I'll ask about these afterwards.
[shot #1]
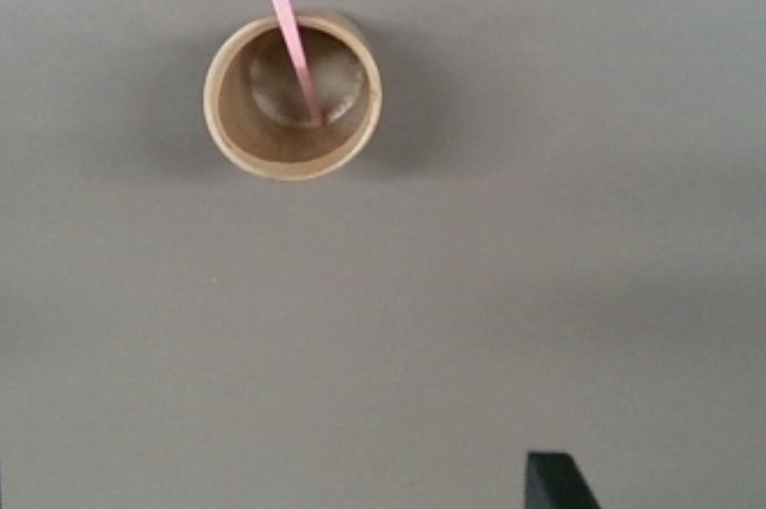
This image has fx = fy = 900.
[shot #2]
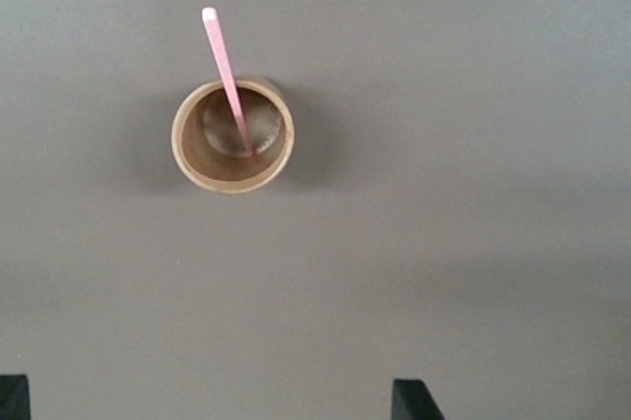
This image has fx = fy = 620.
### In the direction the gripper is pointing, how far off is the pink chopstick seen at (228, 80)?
23.7 centimeters forward.

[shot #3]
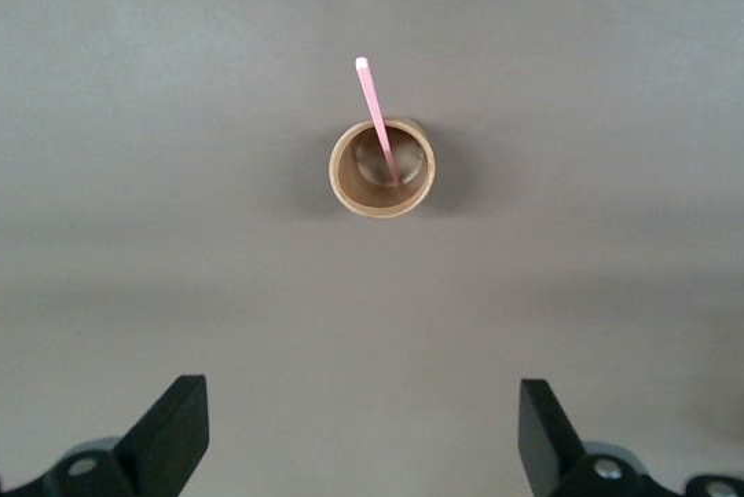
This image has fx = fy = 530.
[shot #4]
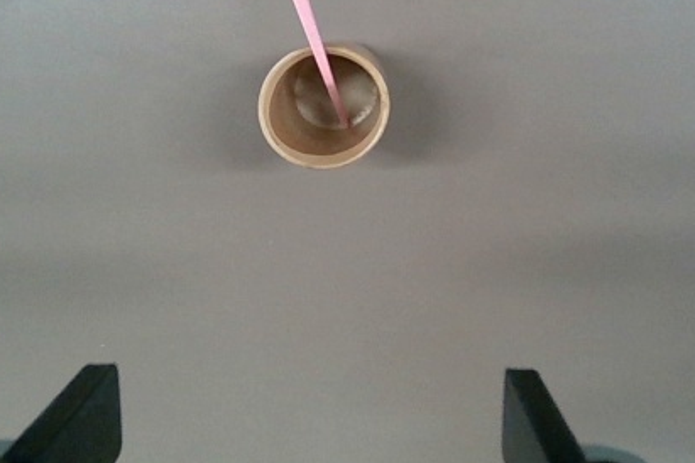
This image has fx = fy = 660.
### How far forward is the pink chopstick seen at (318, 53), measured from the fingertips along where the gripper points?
Still 24.1 centimeters.

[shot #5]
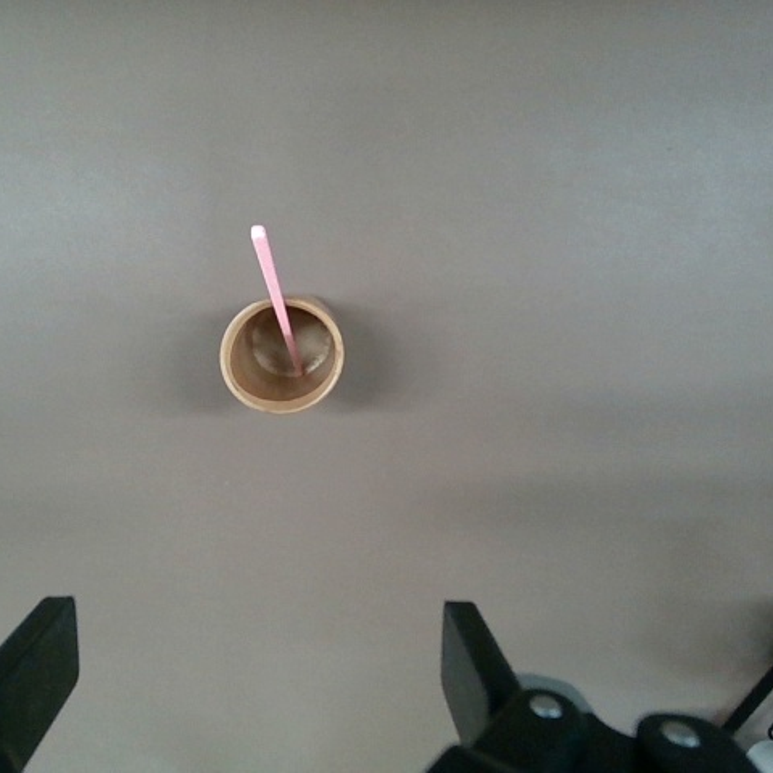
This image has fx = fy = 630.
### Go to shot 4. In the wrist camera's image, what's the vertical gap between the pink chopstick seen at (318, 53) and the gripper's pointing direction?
Moving 8.8 centimeters up aligns it.

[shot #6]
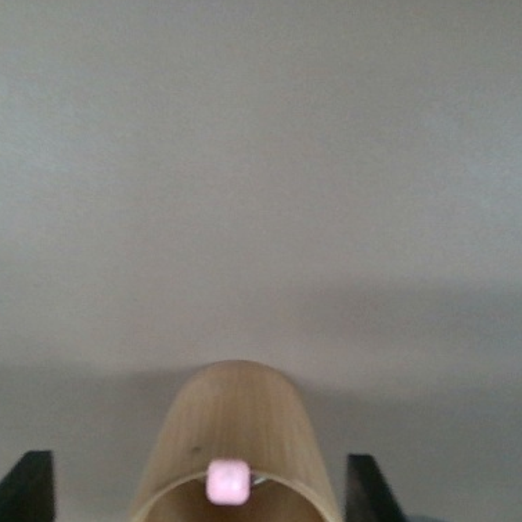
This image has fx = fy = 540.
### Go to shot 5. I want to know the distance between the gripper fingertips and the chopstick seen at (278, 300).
Distance is 25.5 centimeters.

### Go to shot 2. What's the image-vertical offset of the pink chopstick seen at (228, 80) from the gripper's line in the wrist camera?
Estimate: 8.9 centimeters up.

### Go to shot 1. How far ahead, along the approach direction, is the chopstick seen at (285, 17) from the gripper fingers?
About 24.4 centimeters.

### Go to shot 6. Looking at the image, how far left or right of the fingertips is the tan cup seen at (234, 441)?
0.9 centimeters to the right or so.

